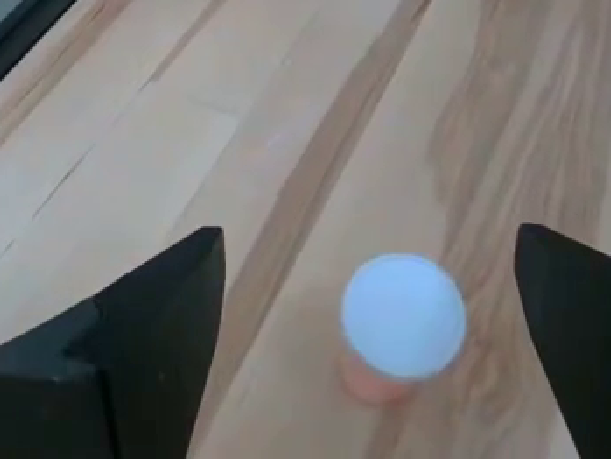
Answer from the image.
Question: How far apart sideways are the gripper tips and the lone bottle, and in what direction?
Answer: right: 1.1 cm

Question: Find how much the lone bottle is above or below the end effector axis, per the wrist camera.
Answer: down: 1.9 cm

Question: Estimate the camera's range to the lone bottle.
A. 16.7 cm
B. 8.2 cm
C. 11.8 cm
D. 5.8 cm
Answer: C

